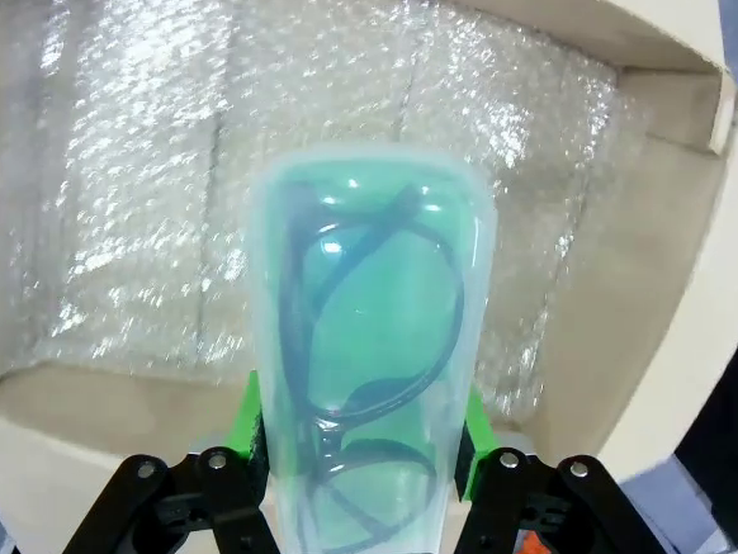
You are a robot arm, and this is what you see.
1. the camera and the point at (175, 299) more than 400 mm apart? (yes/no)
No
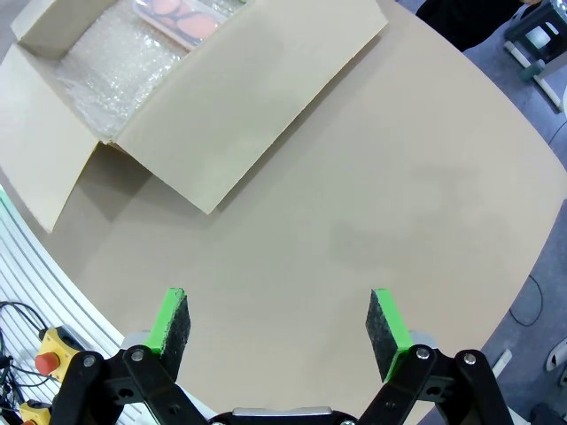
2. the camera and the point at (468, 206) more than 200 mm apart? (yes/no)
Yes
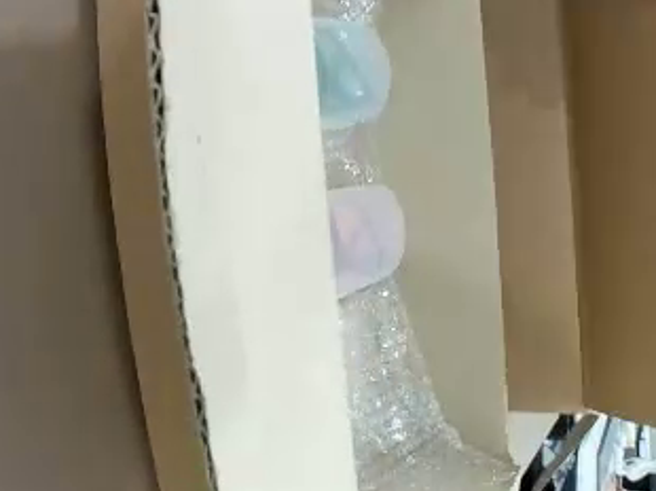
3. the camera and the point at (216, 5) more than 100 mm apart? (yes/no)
Yes
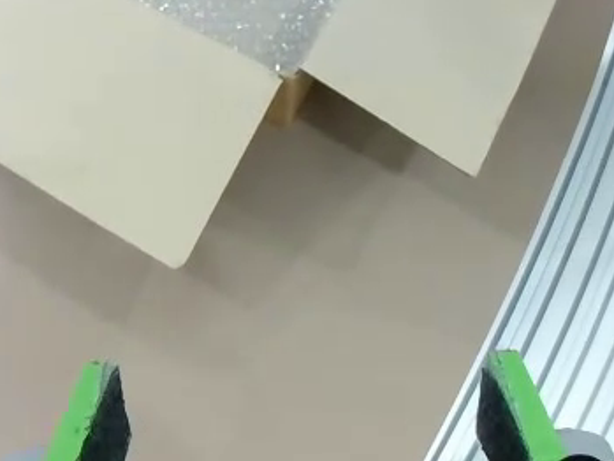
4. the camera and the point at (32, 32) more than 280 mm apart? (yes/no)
Yes
